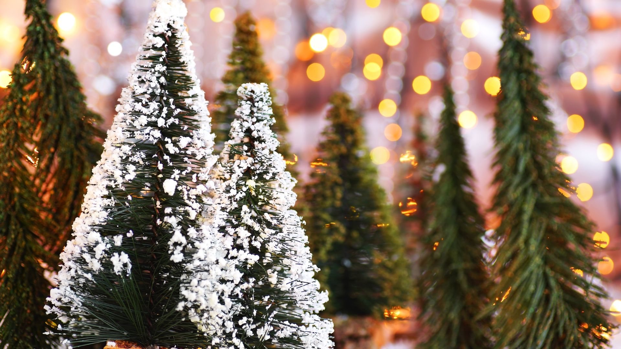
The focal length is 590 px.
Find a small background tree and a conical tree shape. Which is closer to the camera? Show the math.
Small background tree: pixel (353, 223), depth: about 39.6 cm
Conical tree shape: pixel (259, 245), depth: about 26.2 cm
Depths: 26.2 < 39.6
Closer to the camera: conical tree shape
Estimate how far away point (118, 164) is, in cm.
25.7
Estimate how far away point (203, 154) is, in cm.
26.5
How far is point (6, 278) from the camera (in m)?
0.282
